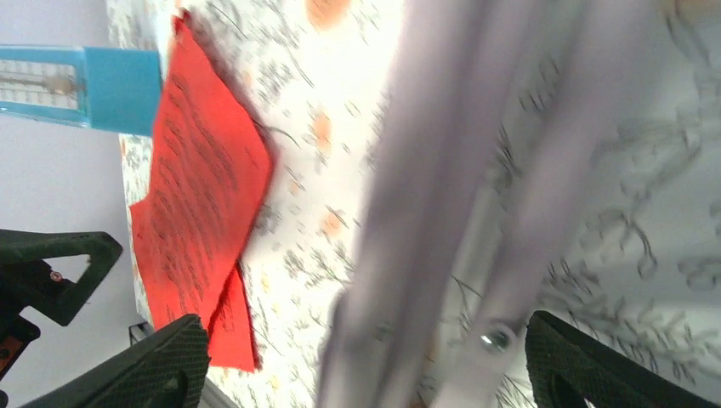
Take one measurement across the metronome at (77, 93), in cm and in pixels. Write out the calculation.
Actual size ≈ 7.7 cm
Opposite edges: (75, 125), (82, 48)
Apparent size = √((82 - 75)² + (125 - 48)²) = 77 px
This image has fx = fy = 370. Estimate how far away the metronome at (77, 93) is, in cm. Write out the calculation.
Distance = focal length × actual size / apparent size = 370 × 7.7 / 77 = 37.0 cm
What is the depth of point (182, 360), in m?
0.09
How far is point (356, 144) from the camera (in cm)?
16.3
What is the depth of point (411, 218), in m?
0.13
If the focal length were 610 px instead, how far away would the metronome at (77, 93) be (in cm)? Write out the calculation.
Distance = focal length × actual size / apparent size = 610 × 7.7 / 77 = 61.0 cm
